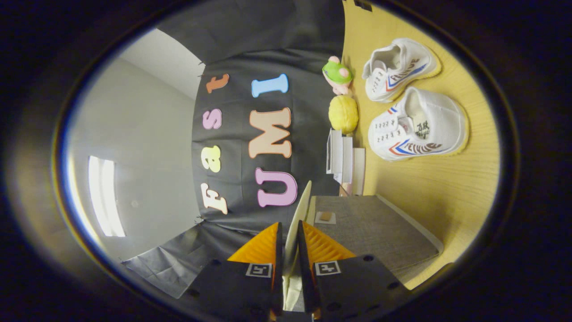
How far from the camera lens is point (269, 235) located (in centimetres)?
10.9

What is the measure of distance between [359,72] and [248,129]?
848 mm

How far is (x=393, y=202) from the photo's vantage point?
24.6 centimetres

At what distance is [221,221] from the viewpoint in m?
1.158

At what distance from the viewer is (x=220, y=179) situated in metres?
1.115

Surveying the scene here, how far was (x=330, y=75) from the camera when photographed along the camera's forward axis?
0.466m

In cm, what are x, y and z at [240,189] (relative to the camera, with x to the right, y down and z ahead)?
(-36.9, 20.5, 107.6)

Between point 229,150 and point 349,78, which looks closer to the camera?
point 349,78

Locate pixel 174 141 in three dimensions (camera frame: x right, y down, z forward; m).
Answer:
(-1.282, -0.317, 1.272)

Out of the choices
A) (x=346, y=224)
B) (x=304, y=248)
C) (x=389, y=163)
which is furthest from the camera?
(x=389, y=163)

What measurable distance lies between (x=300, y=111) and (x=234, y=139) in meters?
0.538

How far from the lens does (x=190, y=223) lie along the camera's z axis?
1342mm

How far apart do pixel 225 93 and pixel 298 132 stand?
0.751 metres

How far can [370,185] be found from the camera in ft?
1.294

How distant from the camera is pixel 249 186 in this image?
105.4cm

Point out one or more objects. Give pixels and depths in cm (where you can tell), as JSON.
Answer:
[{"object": "yellow wooden table", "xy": [429, 188]}, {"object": "round yellow toy", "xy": [343, 114], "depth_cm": 47.1}, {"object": "grey fabric storage box", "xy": [375, 228], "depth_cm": 14.5}, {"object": "small white stepped stand", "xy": [342, 158], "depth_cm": 46.0}]

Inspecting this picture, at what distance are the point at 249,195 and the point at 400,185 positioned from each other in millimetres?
1000

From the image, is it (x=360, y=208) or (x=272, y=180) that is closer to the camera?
(x=360, y=208)
